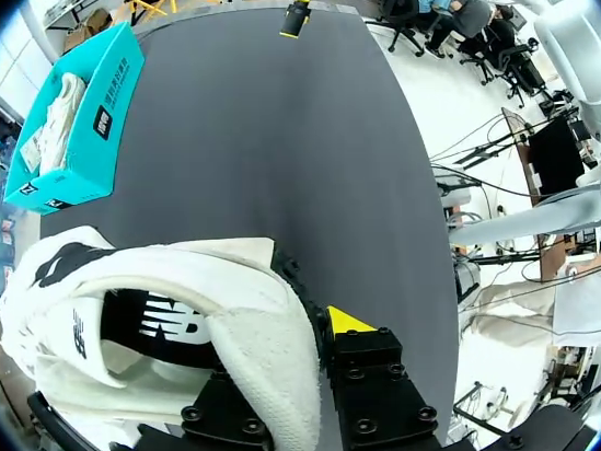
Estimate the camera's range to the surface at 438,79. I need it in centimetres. 161.3cm
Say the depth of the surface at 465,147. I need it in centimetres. 147.8cm
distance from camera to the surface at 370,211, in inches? 16.3in
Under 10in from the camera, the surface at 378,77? No
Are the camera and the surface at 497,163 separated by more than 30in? Yes
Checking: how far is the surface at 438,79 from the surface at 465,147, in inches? 30.9in
